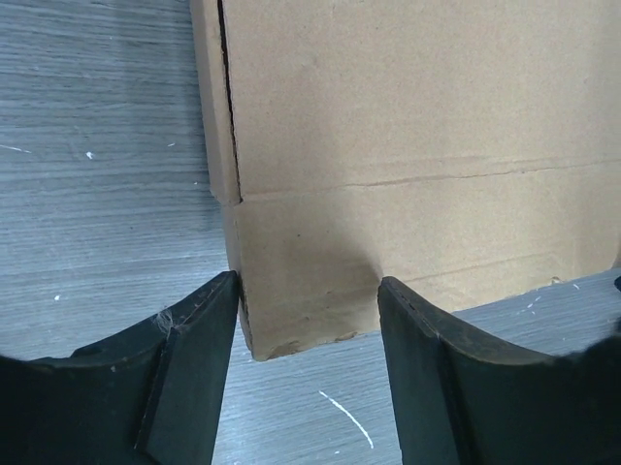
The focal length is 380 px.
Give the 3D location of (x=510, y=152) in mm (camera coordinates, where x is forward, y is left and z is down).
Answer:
(161, -85, -35)

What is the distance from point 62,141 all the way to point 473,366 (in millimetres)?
186

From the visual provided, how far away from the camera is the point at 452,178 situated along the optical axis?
0.15 metres

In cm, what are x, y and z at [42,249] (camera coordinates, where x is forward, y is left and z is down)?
(17.8, 12.7, 0.7)

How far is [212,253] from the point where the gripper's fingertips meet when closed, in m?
0.08

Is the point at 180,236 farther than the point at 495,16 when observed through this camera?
Yes

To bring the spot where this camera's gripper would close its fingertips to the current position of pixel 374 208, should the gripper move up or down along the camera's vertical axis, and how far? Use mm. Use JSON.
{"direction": "up", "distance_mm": 27}

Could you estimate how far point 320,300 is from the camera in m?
0.14

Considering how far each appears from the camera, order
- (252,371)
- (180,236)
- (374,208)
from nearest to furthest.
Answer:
(374,208)
(180,236)
(252,371)

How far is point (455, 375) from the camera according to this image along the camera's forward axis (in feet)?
0.23

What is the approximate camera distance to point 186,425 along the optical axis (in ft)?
0.29

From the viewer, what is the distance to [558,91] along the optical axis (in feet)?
0.54

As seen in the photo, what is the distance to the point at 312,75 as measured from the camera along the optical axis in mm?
126

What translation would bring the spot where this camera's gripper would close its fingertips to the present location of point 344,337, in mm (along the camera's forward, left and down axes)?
(1, -16, 24)

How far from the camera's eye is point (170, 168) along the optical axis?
0.615 feet

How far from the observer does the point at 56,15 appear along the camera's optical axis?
0.512ft

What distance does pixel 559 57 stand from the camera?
161 millimetres

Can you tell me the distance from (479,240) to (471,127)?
4.8 cm

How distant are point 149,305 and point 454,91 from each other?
0.18m

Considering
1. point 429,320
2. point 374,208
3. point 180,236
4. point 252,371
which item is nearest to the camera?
point 429,320

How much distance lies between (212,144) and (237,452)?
207 mm

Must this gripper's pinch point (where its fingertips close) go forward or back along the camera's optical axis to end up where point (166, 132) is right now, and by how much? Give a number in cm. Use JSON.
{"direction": "forward", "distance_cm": 3.3}

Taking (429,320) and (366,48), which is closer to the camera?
(429,320)

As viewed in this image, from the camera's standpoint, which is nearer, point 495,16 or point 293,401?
point 495,16

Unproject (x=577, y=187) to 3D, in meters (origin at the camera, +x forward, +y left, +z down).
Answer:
(0.178, -0.126, -0.022)

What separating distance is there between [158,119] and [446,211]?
13.8cm

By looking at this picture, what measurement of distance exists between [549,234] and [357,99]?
11.6 cm
